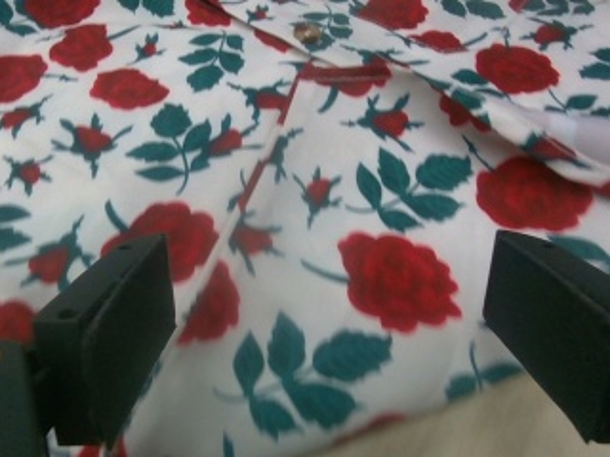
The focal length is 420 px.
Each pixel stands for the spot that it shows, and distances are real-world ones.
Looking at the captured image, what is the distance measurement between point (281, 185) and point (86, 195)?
6.9 centimetres

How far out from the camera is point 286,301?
0.405 feet

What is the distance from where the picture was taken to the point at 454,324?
122 millimetres

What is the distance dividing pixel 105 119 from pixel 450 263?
14.0 centimetres

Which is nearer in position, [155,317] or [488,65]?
[155,317]

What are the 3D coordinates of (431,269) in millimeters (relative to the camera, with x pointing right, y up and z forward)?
(40, -13, 132)

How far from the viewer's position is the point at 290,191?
0.476 ft

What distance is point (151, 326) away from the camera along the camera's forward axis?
0.272 feet

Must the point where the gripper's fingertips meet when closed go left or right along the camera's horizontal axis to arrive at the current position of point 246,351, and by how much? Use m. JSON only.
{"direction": "left", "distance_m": 0.022}

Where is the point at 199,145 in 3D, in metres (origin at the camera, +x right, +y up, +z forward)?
(-0.040, 0.032, 0.156)

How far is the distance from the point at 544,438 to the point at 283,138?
0.406ft

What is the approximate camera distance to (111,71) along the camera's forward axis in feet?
0.581

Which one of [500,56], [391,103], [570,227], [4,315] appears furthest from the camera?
[500,56]

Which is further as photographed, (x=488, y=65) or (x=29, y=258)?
(x=488, y=65)

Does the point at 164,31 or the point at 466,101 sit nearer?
the point at 466,101

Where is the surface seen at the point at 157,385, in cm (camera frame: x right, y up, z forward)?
(-3.9, -4.2, 10.8)

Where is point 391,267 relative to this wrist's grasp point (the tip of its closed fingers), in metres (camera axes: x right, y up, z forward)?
(0.022, -0.005, 0.018)

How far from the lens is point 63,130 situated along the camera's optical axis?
157 mm

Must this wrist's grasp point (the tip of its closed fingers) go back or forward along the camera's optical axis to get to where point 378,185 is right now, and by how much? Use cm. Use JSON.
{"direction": "forward", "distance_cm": 3.4}

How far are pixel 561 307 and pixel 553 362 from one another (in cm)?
1.0

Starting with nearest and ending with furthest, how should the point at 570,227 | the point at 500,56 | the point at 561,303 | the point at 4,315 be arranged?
the point at 561,303, the point at 4,315, the point at 570,227, the point at 500,56

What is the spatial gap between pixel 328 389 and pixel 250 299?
3.4 centimetres

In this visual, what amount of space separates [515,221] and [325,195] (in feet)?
0.213

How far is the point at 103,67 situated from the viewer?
178 mm

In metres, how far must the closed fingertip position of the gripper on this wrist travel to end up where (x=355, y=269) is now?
0.020

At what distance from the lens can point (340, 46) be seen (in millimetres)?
187

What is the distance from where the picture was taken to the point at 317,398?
11.0 cm
